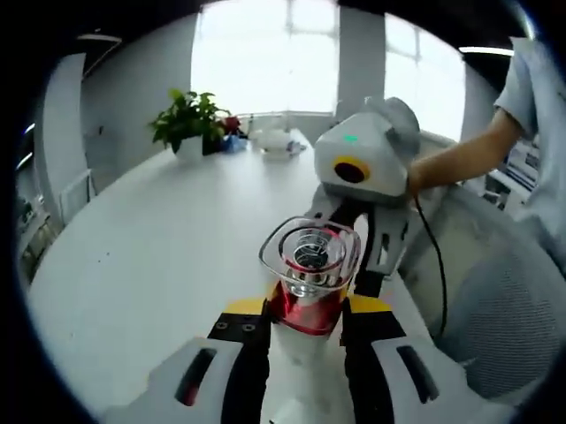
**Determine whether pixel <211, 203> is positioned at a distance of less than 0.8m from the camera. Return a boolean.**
True

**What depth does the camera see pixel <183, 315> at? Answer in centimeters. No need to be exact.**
About 19cm.

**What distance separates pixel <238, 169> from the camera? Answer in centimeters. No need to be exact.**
The depth is 64cm.

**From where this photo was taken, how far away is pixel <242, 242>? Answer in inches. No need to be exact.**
It's about 13in away.

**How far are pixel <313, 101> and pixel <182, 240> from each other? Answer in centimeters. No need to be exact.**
Roughly 221cm.

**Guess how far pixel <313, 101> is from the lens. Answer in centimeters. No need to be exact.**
194cm from the camera.

